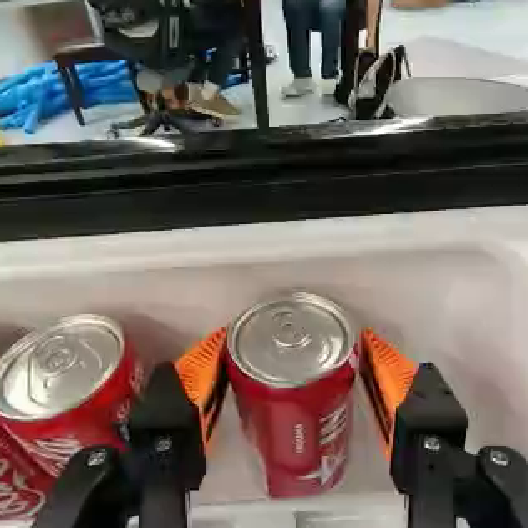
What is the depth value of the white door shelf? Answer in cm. 17.9
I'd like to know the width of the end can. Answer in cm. 5.0
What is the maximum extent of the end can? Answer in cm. 10.0
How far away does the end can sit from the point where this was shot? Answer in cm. 15.7
